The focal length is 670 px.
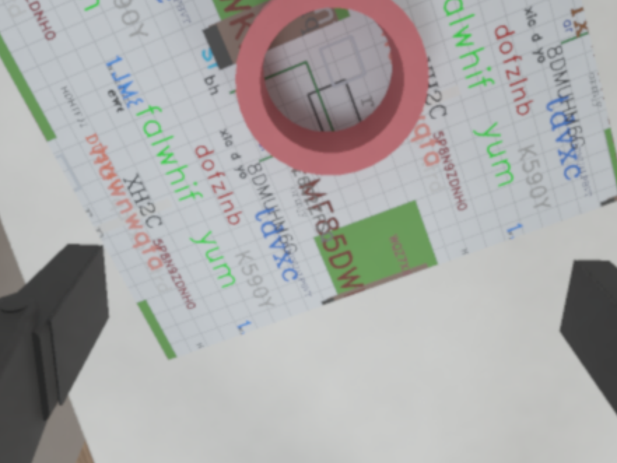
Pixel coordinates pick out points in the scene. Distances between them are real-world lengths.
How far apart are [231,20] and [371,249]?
169 millimetres

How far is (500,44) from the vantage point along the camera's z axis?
1.295ft

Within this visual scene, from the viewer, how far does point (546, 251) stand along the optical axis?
0.448 meters

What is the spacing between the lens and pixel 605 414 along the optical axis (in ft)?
1.639

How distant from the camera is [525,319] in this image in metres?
0.467

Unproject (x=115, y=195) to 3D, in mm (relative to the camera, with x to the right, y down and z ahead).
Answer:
(-122, -23, 425)

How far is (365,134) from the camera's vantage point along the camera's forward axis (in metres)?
0.380

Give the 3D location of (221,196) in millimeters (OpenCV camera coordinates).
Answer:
(-55, -22, 427)

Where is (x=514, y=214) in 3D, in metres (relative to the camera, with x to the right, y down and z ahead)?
(0.132, -0.011, 0.436)

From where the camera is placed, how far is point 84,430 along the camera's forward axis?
49.5 centimetres

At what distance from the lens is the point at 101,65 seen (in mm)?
394

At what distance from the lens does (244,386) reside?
48.3 cm

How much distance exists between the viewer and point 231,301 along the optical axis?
1.494 feet
